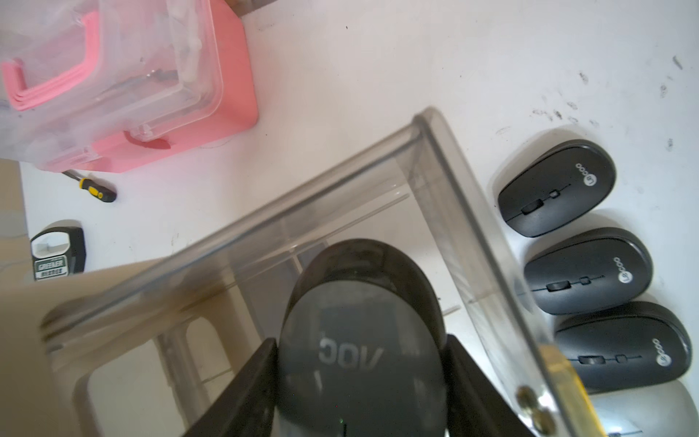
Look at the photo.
In top-left-origin pixel coordinates, would checking whether the y of the black mouse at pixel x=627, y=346 is below the y of the black mice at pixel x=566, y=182 numerically return true?

No

If this photo were cut into a left photo and a right photo, which one, left or right, would the black mice mostly fit into?

Right

Could the gripper sweep through the whole left half of the photo and hit the black mouse?

No

Swinging the camera to the left, is the black mouse lost from view earlier or later than the middle of the current shot?

Earlier

If you faced the camera, which of your ears, left or right, would be farther from the black mice?

Right

